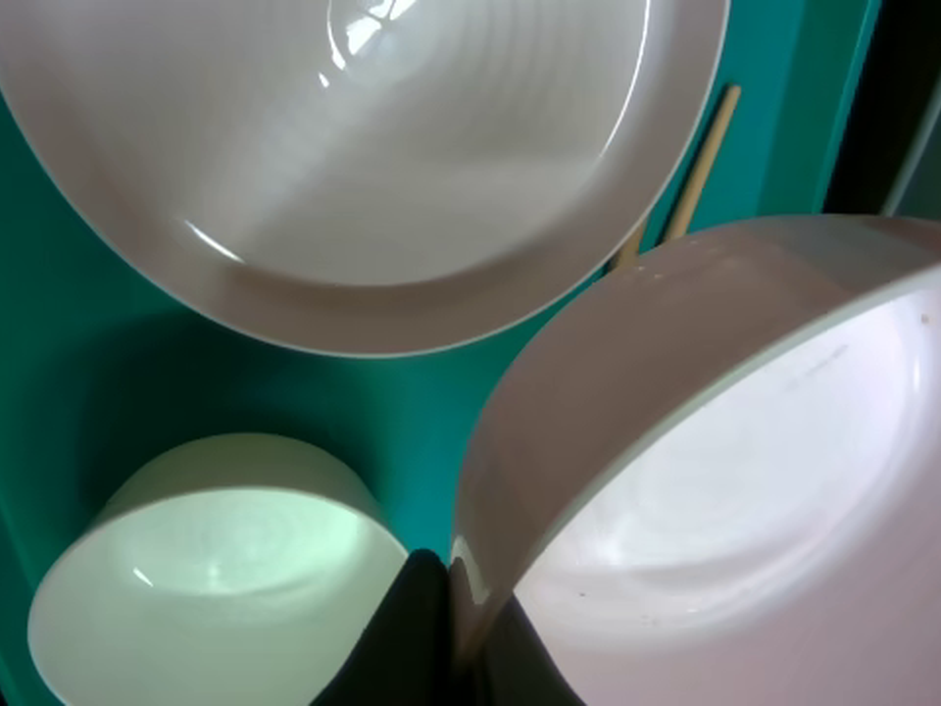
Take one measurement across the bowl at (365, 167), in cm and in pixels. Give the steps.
Real size ≈ 17.0 cm
Opposite edges: (51, 178), (669, 178)
Size in the image = 669 - 51 = 618 px
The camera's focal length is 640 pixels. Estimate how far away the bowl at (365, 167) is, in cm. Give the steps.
Depth = focal length × real size / size in the image = 640 × 17.0 / 618 = 17.6 cm
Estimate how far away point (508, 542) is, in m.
0.071
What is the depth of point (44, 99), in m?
0.155
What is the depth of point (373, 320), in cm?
19.9
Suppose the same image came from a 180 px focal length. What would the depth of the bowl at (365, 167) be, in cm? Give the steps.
Depth = focal length × real size / size in the image = 180 × 17.0 / 618 = 5.0 cm
